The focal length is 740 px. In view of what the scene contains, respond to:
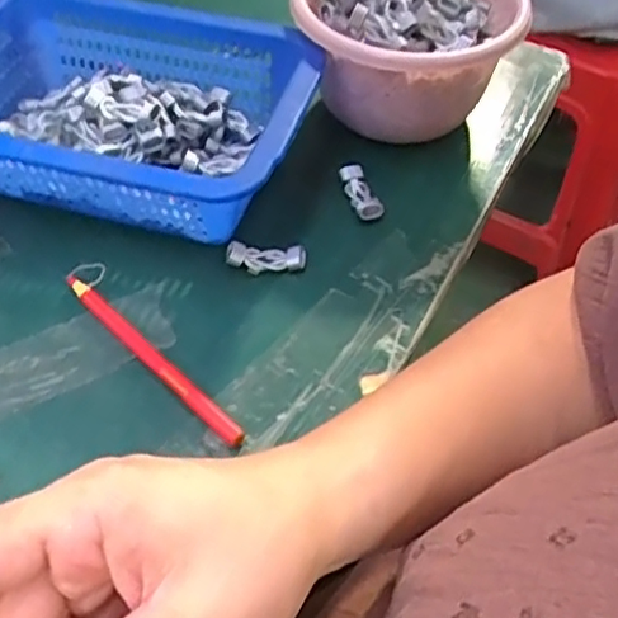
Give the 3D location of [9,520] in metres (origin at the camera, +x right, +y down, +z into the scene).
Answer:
(-0.082, 0.058, 0.208)

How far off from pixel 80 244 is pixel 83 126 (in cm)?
7.1

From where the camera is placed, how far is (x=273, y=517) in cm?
22.3

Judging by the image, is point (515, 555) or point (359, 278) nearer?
point (515, 555)

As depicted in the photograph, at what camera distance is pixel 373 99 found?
45.0 centimetres

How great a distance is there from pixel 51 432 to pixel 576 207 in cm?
114.8

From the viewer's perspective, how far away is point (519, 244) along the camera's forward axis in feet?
4.015

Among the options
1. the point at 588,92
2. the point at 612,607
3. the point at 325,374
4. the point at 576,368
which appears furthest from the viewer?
the point at 588,92

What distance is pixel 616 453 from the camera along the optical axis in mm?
222

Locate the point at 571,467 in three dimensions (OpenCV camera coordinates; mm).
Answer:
(80, 48, 229)

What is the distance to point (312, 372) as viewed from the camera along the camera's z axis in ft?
1.268

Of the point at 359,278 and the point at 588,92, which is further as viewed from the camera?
the point at 588,92

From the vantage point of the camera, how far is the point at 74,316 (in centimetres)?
40.6

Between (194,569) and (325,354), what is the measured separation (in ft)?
0.641

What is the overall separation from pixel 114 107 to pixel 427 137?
0.644 ft

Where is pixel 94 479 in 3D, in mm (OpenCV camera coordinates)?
(-61, 48, 214)

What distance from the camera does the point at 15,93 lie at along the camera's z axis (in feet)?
1.568

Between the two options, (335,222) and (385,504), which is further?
(335,222)

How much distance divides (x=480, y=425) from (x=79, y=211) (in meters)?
0.275

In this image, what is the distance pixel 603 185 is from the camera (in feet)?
4.209

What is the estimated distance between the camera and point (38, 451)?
357mm

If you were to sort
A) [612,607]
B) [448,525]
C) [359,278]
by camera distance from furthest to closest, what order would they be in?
[359,278] > [448,525] > [612,607]

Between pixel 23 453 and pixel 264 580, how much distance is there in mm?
187
